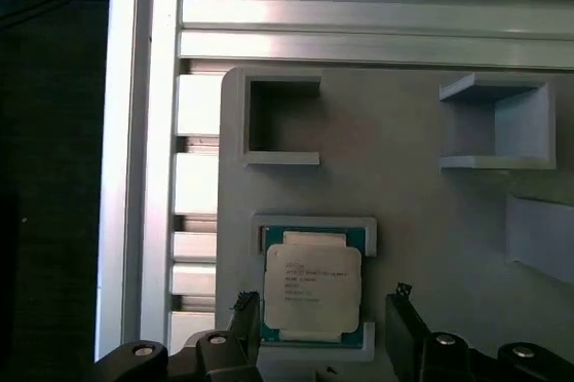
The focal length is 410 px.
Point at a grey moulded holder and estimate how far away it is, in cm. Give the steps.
Position in the image: (501, 116)
Edges: (447, 121), (555, 121)
Span in the image = 555 - 447 = 108 px
Actual span ~ 5.0 cm
Depth = focal length * actual span / span in the image = 410 * 5.0 / 108 = 19.0 cm
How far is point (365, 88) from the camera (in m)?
0.201
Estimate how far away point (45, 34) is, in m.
1.063
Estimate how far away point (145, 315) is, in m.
0.205
